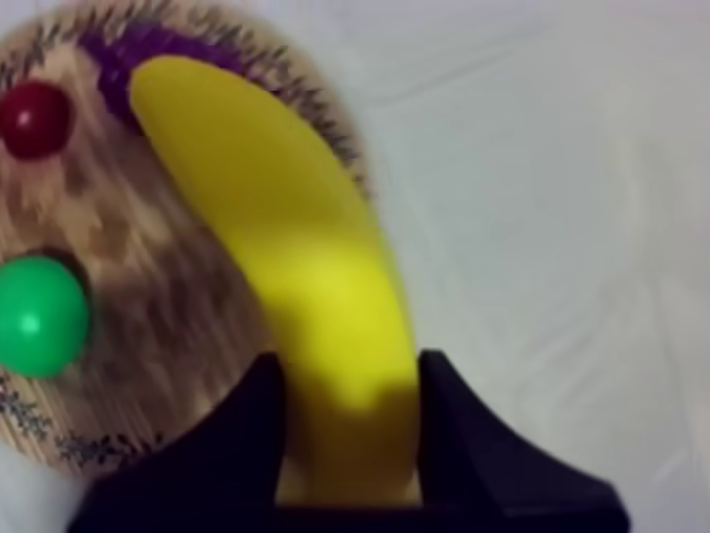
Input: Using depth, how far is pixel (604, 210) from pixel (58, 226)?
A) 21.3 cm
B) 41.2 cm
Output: B) 41.2 cm
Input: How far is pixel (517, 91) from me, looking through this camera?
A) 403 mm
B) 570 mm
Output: A) 403 mm
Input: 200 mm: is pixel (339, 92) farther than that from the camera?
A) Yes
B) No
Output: A) Yes
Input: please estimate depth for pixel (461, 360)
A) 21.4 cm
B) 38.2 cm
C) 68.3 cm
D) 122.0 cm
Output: B) 38.2 cm
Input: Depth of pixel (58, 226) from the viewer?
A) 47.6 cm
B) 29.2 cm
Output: B) 29.2 cm
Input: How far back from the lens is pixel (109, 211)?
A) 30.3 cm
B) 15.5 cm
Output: A) 30.3 cm
